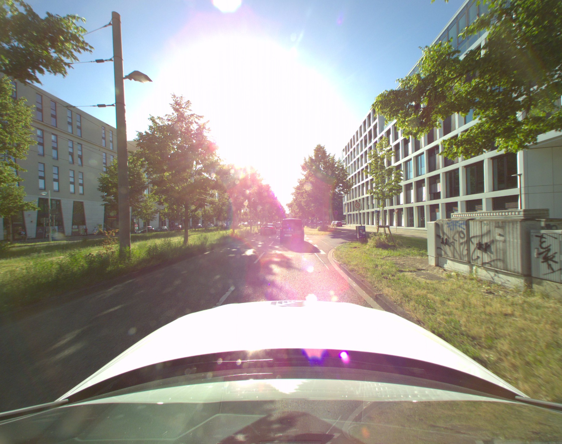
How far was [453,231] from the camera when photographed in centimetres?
574

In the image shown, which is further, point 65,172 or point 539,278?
point 65,172

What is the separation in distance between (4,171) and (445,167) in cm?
3723

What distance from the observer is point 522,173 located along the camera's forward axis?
1551 cm

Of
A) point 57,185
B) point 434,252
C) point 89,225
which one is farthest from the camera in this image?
point 89,225

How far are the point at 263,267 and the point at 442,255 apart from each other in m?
5.49

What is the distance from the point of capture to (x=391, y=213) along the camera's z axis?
36969 millimetres

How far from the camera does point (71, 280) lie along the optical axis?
4619 mm

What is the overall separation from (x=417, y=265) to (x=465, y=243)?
1.47m

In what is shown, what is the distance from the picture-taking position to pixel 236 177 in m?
20.3

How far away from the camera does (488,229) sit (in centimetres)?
470

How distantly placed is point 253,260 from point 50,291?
18.0 feet

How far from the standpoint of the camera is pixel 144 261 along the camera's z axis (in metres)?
7.00

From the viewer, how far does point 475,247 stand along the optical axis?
16.5ft

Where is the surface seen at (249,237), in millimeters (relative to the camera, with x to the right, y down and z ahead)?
(-3423, 1645, 20495)

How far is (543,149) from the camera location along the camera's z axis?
1518cm

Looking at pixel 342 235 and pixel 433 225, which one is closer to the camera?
pixel 433 225

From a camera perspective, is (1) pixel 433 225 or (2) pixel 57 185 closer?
(1) pixel 433 225

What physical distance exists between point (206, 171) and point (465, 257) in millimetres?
11257

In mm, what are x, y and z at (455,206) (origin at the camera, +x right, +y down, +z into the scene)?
(18158, -1518, 22412)

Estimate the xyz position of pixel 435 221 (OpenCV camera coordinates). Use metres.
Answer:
(4.63, 0.02, 6.46)

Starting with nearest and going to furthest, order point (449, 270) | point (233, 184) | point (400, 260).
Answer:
point (449, 270)
point (400, 260)
point (233, 184)

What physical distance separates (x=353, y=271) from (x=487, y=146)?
3888 mm
